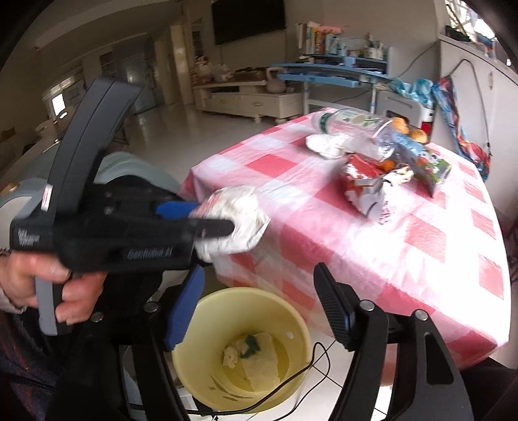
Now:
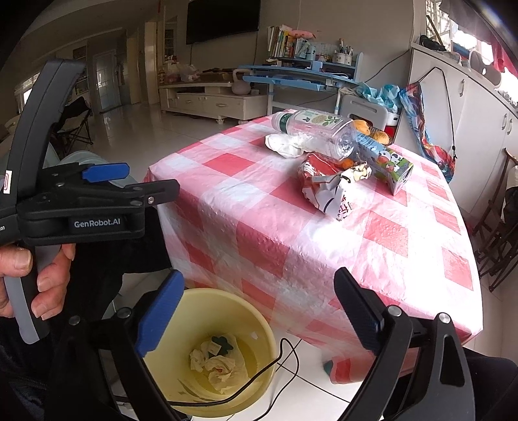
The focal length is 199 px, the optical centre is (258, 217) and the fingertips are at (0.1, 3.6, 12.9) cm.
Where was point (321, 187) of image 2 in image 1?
[364, 190]
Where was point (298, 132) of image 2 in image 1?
[338, 133]
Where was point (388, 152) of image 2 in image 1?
[427, 152]
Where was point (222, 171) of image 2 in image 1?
[265, 173]
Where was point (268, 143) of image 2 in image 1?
[310, 144]
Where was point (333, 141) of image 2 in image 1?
[374, 141]
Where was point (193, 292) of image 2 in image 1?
[232, 291]
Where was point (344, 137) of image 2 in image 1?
[385, 137]
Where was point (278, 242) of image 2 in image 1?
[322, 245]
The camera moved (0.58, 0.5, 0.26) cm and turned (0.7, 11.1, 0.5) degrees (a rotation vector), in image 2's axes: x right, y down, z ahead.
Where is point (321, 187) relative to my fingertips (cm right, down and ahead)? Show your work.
In image 1: (364, 190)
Lens distortion: too large to triangulate
Depth ≈ 18.6 cm
Right of the camera ≈ 6.1 cm
Down from the camera ≈ -3.0 cm
Offset = (right, down, depth) - fingertips = (6.1, -3.0, 18.6) - (0.1, 3.6, 12.9) = (6.0, -6.6, 5.7) cm
Between the fingers? no
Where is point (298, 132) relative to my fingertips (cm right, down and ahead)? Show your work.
In image 1: (338, 133)
Lens distortion: too large to triangulate
Depth ≈ 27.9 cm
Right of the camera ≈ 6.0 cm
Down from the camera ≈ -12.9 cm
Offset = (right, down, depth) - fingertips = (6.0, -12.9, 27.9) - (0.1, 3.6, 12.9) = (5.9, -16.5, 15.0) cm
Between the fingers? no
